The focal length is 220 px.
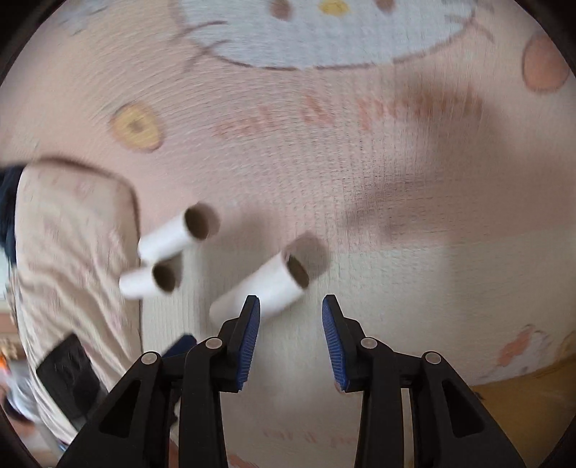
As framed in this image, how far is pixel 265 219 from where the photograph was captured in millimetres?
188

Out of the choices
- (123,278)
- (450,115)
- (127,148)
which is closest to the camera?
(450,115)

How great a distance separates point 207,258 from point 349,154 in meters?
0.160

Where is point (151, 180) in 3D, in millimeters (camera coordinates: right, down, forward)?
(-153, -71, 208)

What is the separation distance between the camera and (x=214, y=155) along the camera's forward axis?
18.8cm

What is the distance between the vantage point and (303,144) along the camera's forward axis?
0.573 feet

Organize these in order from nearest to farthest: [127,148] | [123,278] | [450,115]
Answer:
[450,115]
[127,148]
[123,278]

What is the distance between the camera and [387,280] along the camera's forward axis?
0.153 m

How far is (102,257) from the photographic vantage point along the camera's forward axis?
256mm

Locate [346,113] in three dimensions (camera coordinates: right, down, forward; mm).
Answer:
(47, -105, 151)

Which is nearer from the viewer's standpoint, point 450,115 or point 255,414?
point 450,115

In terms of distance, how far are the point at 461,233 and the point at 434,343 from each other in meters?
0.089

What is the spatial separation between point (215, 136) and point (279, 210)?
0.090m

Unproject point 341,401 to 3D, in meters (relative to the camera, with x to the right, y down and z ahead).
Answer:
(0.046, 0.134, 0.151)

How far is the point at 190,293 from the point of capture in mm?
210

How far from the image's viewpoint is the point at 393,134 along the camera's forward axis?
0.490 feet

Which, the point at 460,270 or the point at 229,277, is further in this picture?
the point at 229,277

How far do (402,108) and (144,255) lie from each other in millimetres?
311

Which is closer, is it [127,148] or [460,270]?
[460,270]

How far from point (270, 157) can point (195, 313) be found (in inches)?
6.64

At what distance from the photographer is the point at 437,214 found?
143 mm

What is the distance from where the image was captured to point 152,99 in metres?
0.133

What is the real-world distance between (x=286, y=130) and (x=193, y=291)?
0.176m
